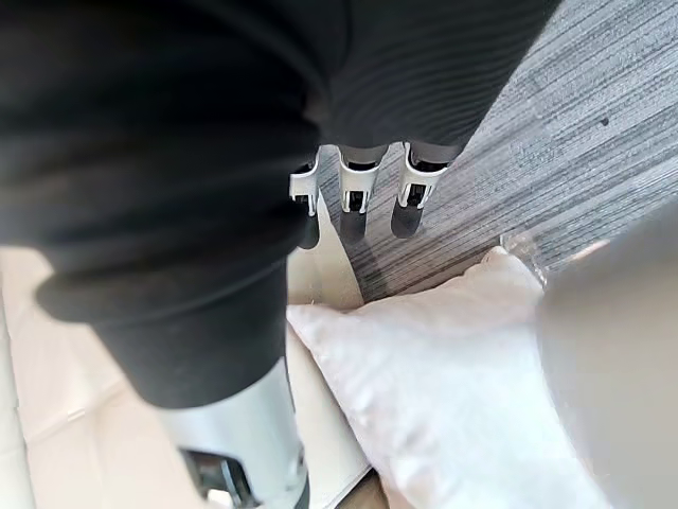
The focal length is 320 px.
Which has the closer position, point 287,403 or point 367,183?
point 287,403

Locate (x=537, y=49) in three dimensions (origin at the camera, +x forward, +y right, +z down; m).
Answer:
(0.493, 0.321, -0.340)

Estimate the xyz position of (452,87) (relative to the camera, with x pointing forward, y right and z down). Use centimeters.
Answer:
(6.9, 2.6, -3.9)

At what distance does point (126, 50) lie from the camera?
0.041m

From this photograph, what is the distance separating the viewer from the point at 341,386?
33.3cm

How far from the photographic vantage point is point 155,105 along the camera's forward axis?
4.4cm

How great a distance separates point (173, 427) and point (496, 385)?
12.59 inches

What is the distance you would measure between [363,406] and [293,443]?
0.252 meters

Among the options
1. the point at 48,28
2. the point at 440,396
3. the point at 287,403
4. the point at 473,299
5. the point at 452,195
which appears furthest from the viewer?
the point at 452,195

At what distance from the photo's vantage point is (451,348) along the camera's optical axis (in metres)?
0.331

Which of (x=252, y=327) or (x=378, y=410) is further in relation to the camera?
(x=378, y=410)

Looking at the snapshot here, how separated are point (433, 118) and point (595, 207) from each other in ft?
1.679

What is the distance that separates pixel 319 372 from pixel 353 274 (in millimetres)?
266

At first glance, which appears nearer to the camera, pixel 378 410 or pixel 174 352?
pixel 174 352

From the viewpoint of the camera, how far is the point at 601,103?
0.454m

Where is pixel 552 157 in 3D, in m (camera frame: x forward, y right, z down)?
(0.479, 0.332, -0.166)

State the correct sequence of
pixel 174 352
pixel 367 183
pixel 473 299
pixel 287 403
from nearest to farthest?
pixel 174 352 → pixel 287 403 → pixel 367 183 → pixel 473 299

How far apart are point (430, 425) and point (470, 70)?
295 mm

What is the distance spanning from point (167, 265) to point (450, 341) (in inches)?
12.99

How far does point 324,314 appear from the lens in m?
0.381

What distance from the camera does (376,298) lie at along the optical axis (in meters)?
0.608

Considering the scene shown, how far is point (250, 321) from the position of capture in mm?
66

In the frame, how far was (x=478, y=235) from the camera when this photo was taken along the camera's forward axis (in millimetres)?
524
